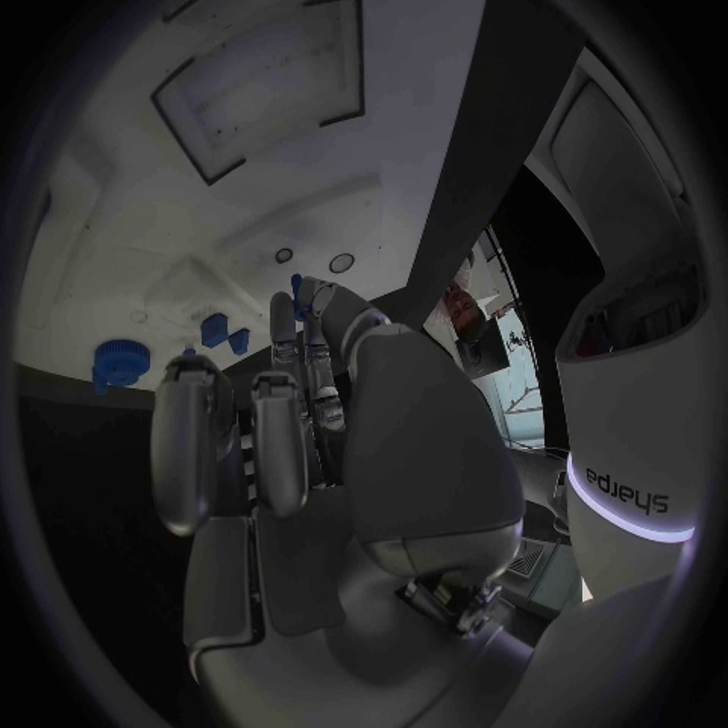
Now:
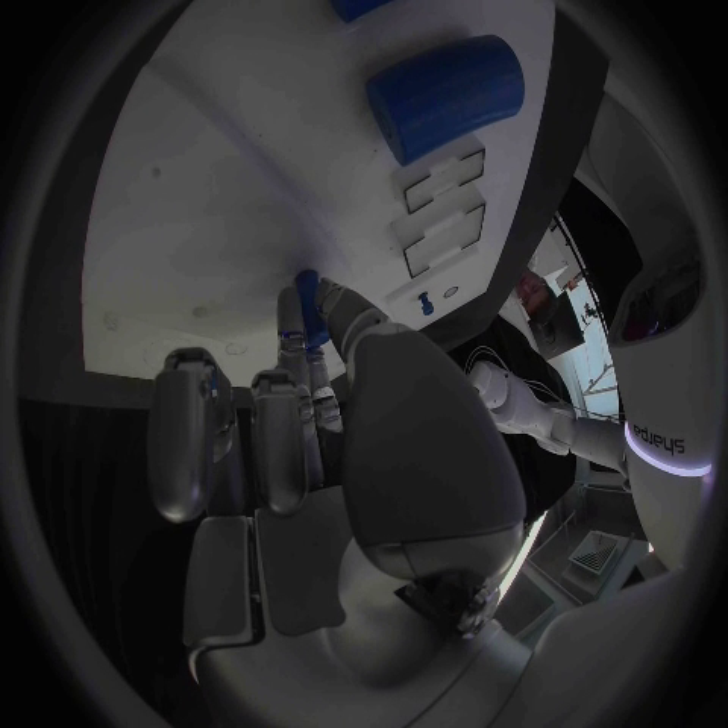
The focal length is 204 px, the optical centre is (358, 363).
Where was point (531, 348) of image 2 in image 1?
[457, 366]
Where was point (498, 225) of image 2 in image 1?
[421, 149]
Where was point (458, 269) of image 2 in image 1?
[348, 216]
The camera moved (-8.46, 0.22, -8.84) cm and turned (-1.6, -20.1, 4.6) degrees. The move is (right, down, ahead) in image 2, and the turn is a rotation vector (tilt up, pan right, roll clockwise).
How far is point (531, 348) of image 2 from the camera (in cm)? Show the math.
Match in image 1: (457, 366)
Lens distortion: too large to triangulate
Depth ~ 121.5 cm
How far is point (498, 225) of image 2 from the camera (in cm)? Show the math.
Match in image 1: (421, 149)
Lens distortion: too large to triangulate
Depth ~ 16.4 cm
